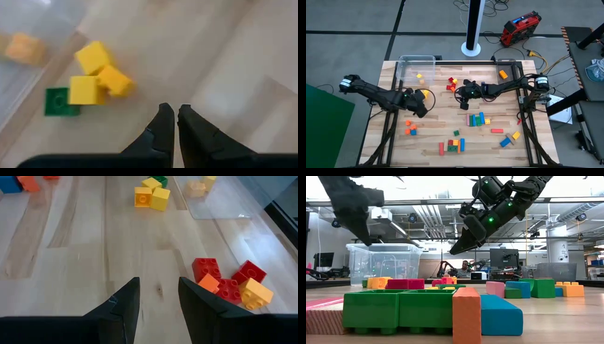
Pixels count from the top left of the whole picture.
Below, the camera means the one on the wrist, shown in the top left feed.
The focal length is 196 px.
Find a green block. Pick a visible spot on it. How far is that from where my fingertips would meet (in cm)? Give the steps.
Where the fingertips would meet: at (176, 112), depth ~ 11.0 cm
Green block: at (61, 101), depth ~ 21.6 cm
Forward = object depth - fingertip depth = 21.6 - 11.0 = 10.6 cm
Right of the fingertips ~ -11.8 cm
Down from the fingertips ~ 0.6 cm
Distance = sqrt(forward**2 + right**2 + down**2) = sqrt(10.6**2 + (-11.8)**2 + 0.6**2) = 15.9 cm
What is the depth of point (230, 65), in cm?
22.1
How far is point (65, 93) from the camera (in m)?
0.215
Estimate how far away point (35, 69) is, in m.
0.248
